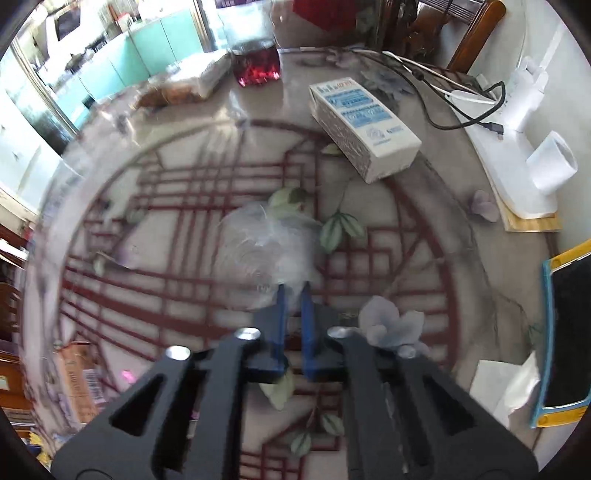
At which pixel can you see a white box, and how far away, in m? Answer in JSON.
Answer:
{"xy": [362, 126], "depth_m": 0.166}

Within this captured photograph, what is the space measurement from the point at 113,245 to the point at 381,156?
268 mm

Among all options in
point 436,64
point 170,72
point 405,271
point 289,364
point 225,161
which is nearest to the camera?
point 289,364

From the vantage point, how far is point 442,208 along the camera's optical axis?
174mm

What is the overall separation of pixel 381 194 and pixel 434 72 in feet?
1.004

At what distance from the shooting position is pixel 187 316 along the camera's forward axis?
0.155 metres

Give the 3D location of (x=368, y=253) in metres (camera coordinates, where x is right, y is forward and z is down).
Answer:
(0.056, 0.164, 0.017)

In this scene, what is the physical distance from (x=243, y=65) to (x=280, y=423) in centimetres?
37.4

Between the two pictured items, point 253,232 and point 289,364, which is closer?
point 289,364

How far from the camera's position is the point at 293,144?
0.690 feet

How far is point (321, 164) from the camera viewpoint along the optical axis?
198 mm

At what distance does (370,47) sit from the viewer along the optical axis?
55.8 centimetres

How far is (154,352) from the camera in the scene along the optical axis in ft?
0.470

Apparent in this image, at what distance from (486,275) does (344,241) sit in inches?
5.48

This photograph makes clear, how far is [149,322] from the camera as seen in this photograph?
15.3 cm

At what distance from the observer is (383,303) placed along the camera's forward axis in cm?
14.9

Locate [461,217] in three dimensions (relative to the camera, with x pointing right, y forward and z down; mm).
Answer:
(156, 169, -13)

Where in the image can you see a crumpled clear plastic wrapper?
[259, 251]

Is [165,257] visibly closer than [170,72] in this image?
Yes
